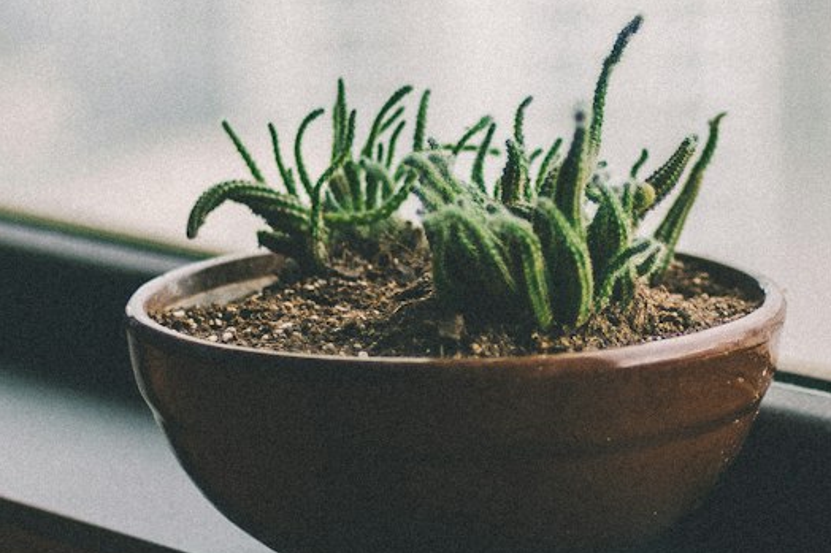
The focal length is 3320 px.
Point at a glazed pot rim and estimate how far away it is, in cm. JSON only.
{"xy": [455, 365], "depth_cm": 79.1}
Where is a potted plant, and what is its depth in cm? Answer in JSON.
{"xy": [455, 352], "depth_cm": 81.0}
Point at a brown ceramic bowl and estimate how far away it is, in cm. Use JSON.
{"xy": [451, 442], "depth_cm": 79.8}
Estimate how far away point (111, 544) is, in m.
0.932
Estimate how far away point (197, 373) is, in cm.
82.0
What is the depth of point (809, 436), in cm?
91.2
